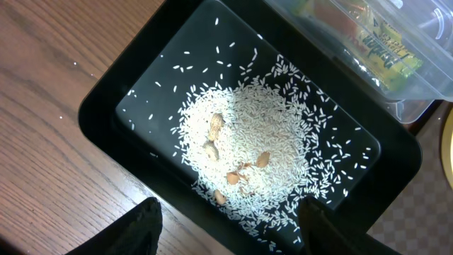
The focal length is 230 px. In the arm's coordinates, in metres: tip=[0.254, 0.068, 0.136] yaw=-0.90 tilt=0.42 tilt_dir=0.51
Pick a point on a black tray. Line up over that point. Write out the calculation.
Black tray: at (144, 64)
Going straight down, the gripper lands at: (217, 155)
Gap right in the picture ≈ -0.074 m
Gap up in the picture ≈ 0.090 m
Picture right, in the arm's axes = (cos(yaw), sin(yaw)) = (cos(-0.90), sin(-0.90)) = (0.622, -0.783)
Picture up, in the arm's axes = (-sin(yaw), cos(yaw)) = (0.783, 0.622)
Move = gap right * picture right + gap up * picture up = -0.074 * (0.622, -0.783) + 0.090 * (0.783, 0.622) = (0.024, 0.114) m
Goal = tip + move = (0.254, 0.068) + (0.024, 0.114) = (0.278, 0.182) m
Length of the move = sqrt(0.024^2 + 0.114^2) = 0.116 m
Lined up to begin with (within 0.02 m)? 0.116 >= 0.02, so no
